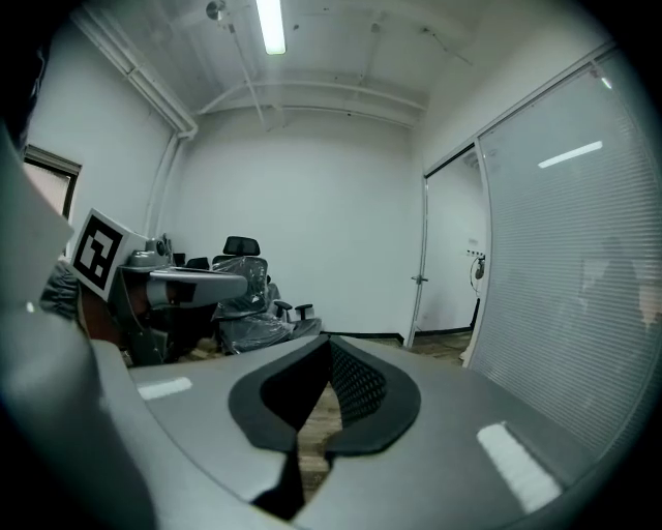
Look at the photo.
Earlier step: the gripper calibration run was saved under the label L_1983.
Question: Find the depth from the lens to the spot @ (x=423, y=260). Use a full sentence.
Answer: The spot @ (x=423, y=260) appears at a camera distance of 172 cm.

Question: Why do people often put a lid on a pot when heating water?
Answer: A lid traps heat and steam, so the water boils faster.

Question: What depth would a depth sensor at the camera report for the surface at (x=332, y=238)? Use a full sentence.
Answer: Seen from the camera, the surface at (x=332, y=238) lies at a depth of 188 cm.

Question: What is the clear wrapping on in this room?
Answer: On the office chair.

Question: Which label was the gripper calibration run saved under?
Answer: The gripper calibration run was saved under the label L_1983.

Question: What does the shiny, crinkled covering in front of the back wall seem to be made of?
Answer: It seems to be made of thin clear plastic.

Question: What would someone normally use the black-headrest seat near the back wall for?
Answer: It is an office chair, normally used for sitting at a desk.

